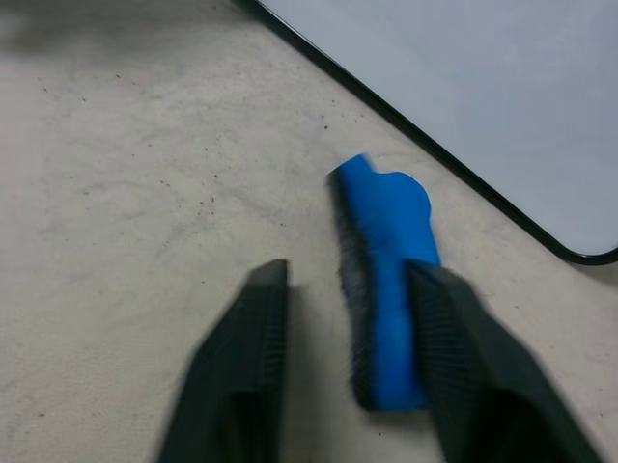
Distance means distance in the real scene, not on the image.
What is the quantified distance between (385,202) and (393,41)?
0.083 meters

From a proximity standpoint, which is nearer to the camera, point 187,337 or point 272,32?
point 187,337

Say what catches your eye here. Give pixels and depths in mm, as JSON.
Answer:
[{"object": "eraser", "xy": [386, 288], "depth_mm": 92}]

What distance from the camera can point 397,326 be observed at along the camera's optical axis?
86mm

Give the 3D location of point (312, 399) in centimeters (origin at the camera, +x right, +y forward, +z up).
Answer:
(0.2, 9.8, -4.4)

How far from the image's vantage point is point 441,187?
15.7 cm

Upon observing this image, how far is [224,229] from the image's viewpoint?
0.123m

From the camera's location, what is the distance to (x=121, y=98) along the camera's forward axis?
0.144 m

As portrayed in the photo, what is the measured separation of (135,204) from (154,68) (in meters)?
0.070

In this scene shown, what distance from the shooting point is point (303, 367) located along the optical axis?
0.103 m

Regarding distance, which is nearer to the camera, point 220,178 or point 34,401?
point 34,401

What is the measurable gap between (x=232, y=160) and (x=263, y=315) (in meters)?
0.083

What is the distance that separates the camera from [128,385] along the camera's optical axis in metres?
0.093

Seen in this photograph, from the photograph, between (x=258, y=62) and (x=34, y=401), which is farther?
(x=258, y=62)

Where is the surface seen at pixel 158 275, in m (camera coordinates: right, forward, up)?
(-0.042, 0.110, -0.013)

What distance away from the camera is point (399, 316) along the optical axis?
0.087 m

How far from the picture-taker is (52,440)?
3.31 inches

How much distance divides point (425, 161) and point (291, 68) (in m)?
0.076
